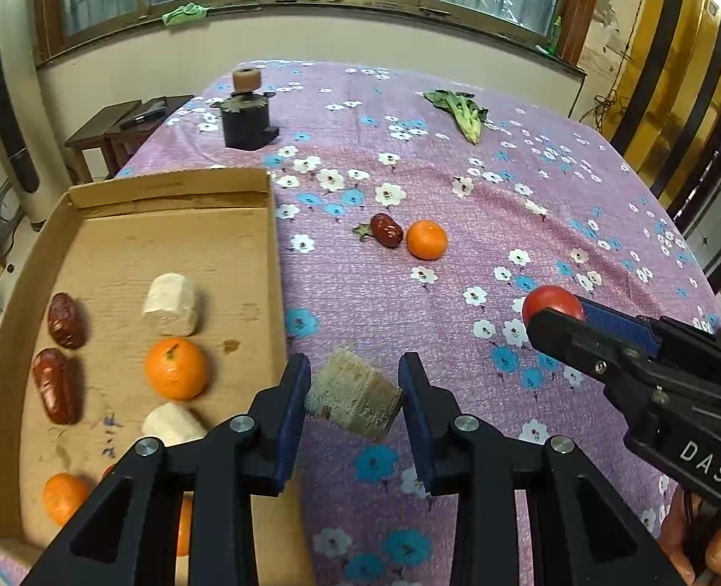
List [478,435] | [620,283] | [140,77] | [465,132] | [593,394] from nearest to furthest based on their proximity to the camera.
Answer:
[478,435]
[593,394]
[620,283]
[465,132]
[140,77]

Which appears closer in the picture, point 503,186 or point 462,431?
point 462,431

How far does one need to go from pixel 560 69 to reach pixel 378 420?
1611 mm

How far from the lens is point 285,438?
79mm

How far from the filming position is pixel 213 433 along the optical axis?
7.4 cm

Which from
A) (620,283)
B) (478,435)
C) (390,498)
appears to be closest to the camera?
(478,435)

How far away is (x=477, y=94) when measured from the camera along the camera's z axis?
1.851 ft

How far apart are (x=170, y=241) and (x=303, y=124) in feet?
0.818

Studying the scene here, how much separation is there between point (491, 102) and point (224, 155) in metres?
0.549

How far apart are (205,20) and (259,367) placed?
4.688 ft

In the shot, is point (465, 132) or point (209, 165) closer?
point (209, 165)

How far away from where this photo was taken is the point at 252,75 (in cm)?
28.1

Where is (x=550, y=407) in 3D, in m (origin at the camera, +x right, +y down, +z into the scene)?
(0.135, 0.083, 0.193)

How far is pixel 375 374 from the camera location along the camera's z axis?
0.340 ft

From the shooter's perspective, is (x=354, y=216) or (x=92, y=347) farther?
(x=354, y=216)

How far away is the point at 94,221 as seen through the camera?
22.7 centimetres

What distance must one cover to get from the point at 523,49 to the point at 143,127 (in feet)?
5.134

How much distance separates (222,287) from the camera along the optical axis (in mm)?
215

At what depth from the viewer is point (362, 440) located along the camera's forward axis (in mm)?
172

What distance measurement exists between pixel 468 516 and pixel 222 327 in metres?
0.183

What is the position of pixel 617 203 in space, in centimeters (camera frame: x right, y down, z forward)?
(42.5, -14.1, 39.7)

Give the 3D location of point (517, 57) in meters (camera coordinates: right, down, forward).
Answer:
(0.667, -0.971, 0.979)

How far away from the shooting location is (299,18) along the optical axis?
902 mm
